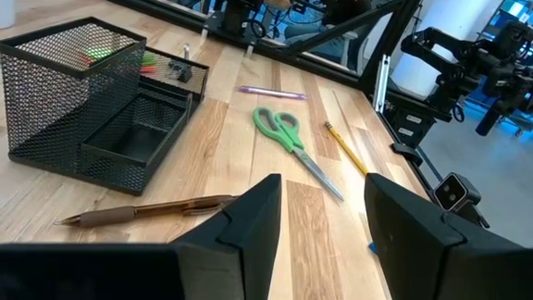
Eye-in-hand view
Horizontally in the camera view, the space between the yellow pencil at pixel [328, 124] and the brown pen at pixel [200, 206] lies on which side of the yellow pencil at pixel [328, 124], left or right?
Answer: left
Which direction should the yellow pencil at pixel [328, 124] be pushed, toward the camera or away from the camera, so it ends up the same distance from the lens as the brown pen at pixel [200, 206]?
Answer: toward the camera
By the rule that equal-sized things look smaller with distance, which of two equal-sized objects at these positions would seem largest, the brown pen at pixel [200, 206] or the yellow pencil at pixel [328, 124]?
Answer: the brown pen
Were the yellow pencil at pixel [328, 124] swapped with the brown pen at pixel [200, 206], would the yellow pencil at pixel [328, 124] move toward the right side of the frame?
Answer: no
